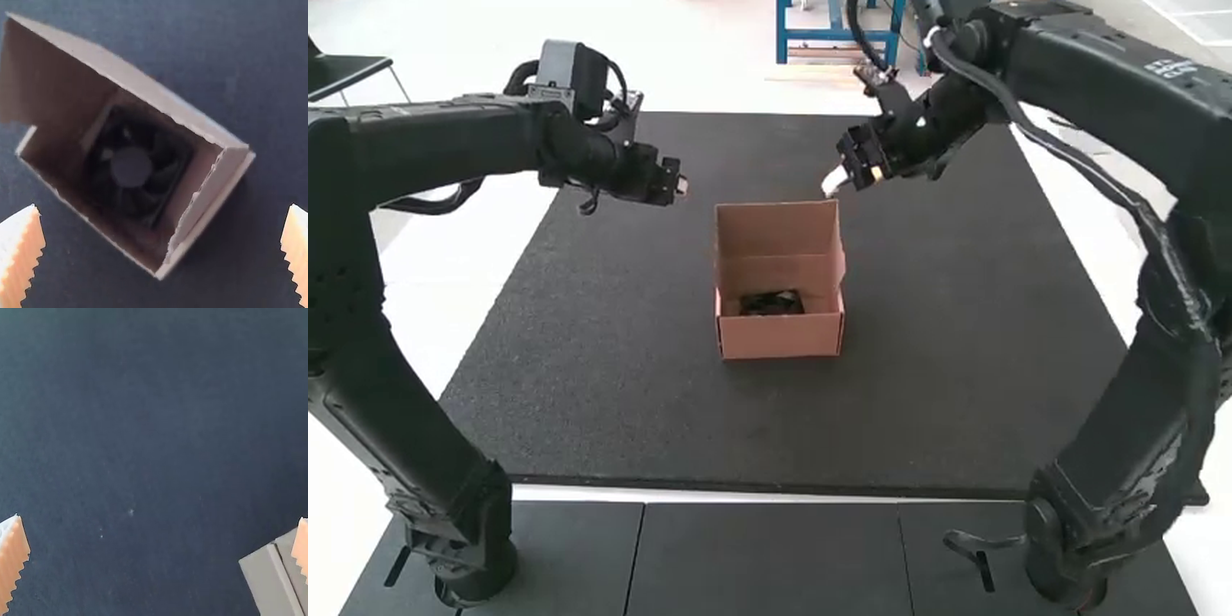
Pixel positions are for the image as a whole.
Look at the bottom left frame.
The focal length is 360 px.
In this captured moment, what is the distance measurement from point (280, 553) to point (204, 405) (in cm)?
19.6

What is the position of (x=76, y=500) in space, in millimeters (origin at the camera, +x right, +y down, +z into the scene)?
(-74, 36, 330)

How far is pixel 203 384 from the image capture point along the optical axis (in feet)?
1.265

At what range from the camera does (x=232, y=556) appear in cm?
31.2

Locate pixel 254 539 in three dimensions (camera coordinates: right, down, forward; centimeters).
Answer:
(9.5, 7.4, 31.8)

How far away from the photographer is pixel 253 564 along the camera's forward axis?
270mm

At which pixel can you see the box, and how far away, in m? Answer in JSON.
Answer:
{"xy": [270, 577], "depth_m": 0.239}

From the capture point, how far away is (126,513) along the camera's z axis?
1.071 feet

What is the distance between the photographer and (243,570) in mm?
303

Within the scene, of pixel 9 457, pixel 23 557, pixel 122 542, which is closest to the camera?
pixel 23 557

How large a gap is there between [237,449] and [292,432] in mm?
71

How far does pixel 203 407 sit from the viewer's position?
37.3cm

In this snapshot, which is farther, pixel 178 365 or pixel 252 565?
pixel 178 365

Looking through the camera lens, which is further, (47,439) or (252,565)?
(47,439)

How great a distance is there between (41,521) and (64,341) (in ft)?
0.744

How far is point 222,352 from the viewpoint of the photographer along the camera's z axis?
40.6 cm

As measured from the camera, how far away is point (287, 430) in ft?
1.198

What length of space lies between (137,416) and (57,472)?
3.97 inches
